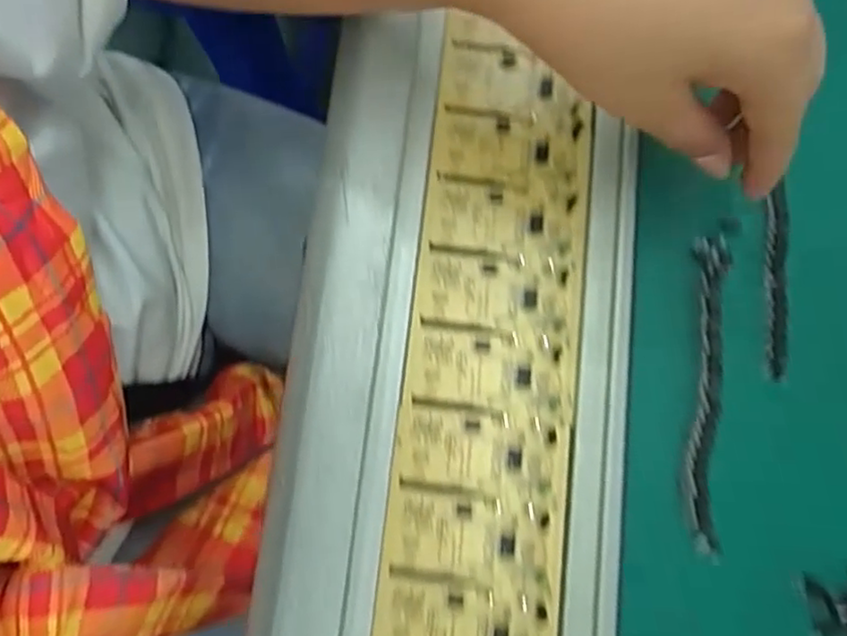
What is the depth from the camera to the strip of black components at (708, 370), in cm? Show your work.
Edge pixels: (718, 227), (704, 554)
True size parallel to the image plane: about 13.8 cm
Size in the image = sqrt((718 - 704)^2 + (554 - 227)^2) = 327 px
Focal length: about 670 px
Depth = focal length * true size / size in the image = 670 * 13.8 / 327 = 28.3 cm
